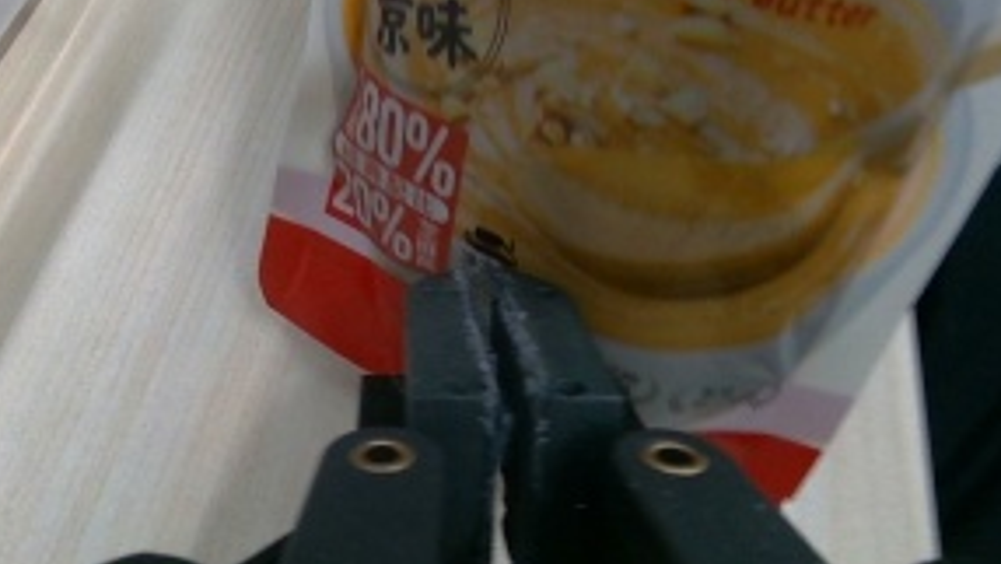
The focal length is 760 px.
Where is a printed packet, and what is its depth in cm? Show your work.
Position in the image: (631, 96)
Edges: (309, 36), (972, 196)
Size in the image = √((972 − 309)² + (196 − 36)²) = 682 px
Physical size ≈ 8.6 cm
Depth = focal length × physical size ÷ size in the image = 760 × 8.6 ÷ 682 = 9.6 cm
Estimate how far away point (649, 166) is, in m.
0.099
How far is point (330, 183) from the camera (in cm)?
11.3
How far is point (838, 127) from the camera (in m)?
0.090
